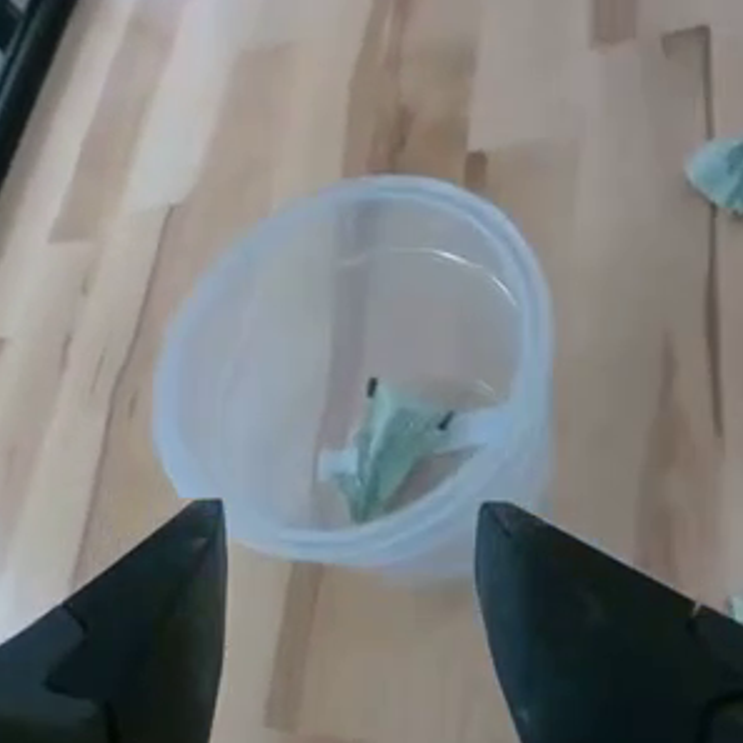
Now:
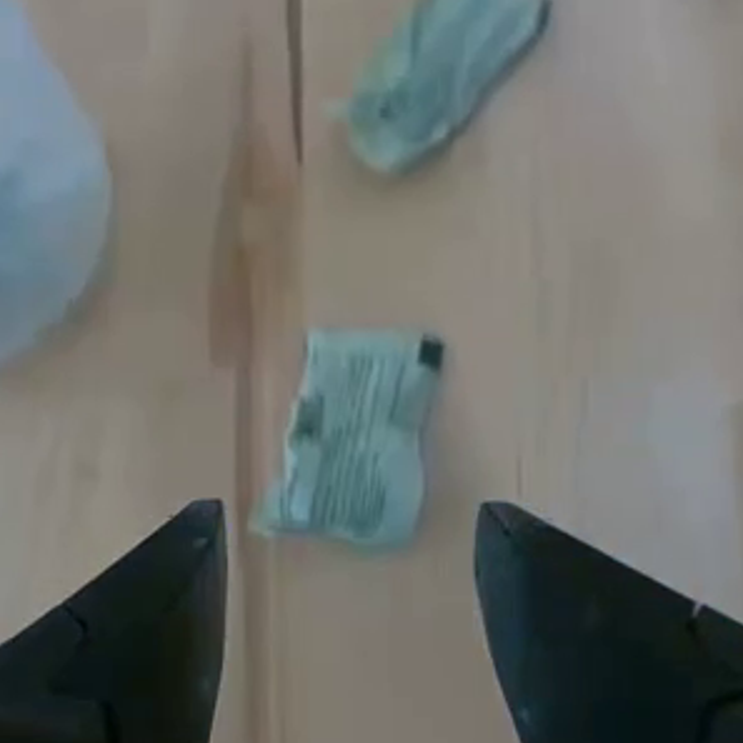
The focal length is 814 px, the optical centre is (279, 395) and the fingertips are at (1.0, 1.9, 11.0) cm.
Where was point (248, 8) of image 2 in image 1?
[669, 313]
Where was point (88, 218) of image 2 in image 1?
[538, 475]
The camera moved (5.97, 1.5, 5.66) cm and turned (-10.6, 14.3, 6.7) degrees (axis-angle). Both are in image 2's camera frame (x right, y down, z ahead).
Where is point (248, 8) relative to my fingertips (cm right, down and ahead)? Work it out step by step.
Same point in image 1: (669, 313)
Lens distortion: small
With the camera's turn undone = (669, 313) rotated by (10.6, -14.3, -6.7) degrees = (432, 137)
Shift in x = 432 - 248 = 184 px
Pixels from centre = 432 - 279 = 153 px
Depth = (focal length × move right - pixels from centre × move ahead) / shift = (814 × 5.97 - 153 × 5.66) / 184 = (4859.58 - 865.98) / 184 = 3993.6 / 184 = 21.7 cm
Right of the camera = (x - centre x) × depth / focal length = (248 - 279) × 21.7 / 814 = -0.8 cm
Down from the camera = (y - centre y) × depth / focal length = (8 - 395) × 21.7 / 814 = -10.3 cm
Offset = (right, down, depth) - fingertips = (-0.8, -10.3, 21.7) - (1.0, 1.9, 11.0) = (-1.8, -12.2, 10.7) cm
Would the fingertips close on that exact spot? no
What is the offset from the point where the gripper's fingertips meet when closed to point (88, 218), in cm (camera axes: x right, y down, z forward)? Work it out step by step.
Same point in image 1: (538, 475)
Lens distortion: small
With the camera's turn undone = (538, 475) rotated by (10.6, -14.3, -6.7) degrees = (325, 305)
Shift in x = 325 - 88 = 237 px
Pixels from centre = 325 - 279 = 46 px
Depth = (focal length × move right - pixels from centre × move ahead) / shift = (814 × 5.97 - 46 × 5.66) / 237 = (4859.58 - 260.36) / 237 = 4599.22 / 237 = 19.4 cm
Right of the camera = (x - centre x) × depth / focal length = (88 - 279) × 19.4 / 814 = -4.6 cm
Down from the camera = (y - centre y) × depth / focal length = (218 - 395) × 19.4 / 814 = -4.2 cm
Offset = (right, down, depth) - fingertips = (-4.6, -4.2, 19.4) - (1.0, 1.9, 11.0) = (-5.6, -6.1, 8.4) cm
Would the fingertips close on that exact spot? no
